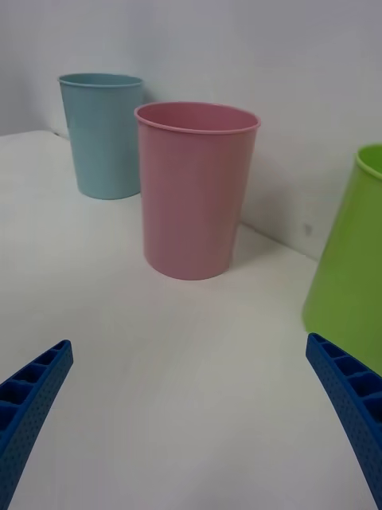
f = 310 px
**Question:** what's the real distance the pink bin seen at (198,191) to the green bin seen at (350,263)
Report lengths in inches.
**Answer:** About 7.4 inches.

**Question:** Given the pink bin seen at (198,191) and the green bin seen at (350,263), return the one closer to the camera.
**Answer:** The green bin.

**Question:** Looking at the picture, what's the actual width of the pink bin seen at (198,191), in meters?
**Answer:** About 0.143 meters.

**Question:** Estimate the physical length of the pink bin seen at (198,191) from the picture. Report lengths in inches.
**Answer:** About 10.5 inches.

